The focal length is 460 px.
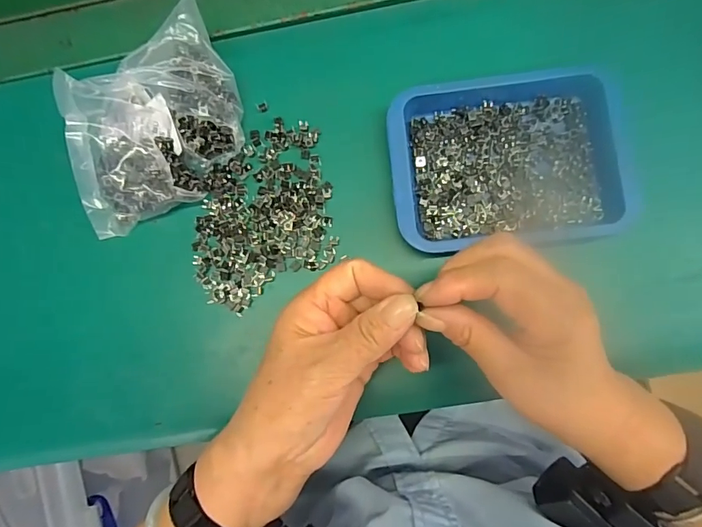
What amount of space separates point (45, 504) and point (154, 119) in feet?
2.175

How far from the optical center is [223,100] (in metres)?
0.341

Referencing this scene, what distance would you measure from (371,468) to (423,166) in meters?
0.253

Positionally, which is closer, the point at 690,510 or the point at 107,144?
the point at 690,510

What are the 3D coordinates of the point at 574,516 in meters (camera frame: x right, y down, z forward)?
(0.124, 0.141, 0.255)

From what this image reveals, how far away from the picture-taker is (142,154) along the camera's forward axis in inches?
12.76

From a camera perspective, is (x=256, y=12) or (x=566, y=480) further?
(x=256, y=12)

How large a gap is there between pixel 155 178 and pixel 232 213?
6.0cm

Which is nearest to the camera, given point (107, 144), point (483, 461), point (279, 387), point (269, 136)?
point (279, 387)

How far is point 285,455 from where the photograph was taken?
22.7cm

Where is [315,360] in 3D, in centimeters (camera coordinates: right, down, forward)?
(-1.8, 4.8, 22.3)

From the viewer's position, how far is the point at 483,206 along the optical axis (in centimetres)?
32.3

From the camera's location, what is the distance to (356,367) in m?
0.223

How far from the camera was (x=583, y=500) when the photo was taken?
0.252m

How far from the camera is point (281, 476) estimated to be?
238 millimetres

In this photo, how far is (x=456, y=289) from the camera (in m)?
0.218

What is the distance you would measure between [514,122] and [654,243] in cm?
12.9

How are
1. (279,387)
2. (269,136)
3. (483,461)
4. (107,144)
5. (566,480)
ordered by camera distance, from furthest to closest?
(483,461), (269,136), (107,144), (566,480), (279,387)

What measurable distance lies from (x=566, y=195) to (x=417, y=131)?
11.3 cm

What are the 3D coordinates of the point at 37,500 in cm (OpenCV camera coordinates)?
(-47.6, 35.9, 69.1)

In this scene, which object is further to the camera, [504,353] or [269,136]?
[269,136]

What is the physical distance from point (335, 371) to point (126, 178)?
213mm

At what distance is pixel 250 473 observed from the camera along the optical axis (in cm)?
23.0
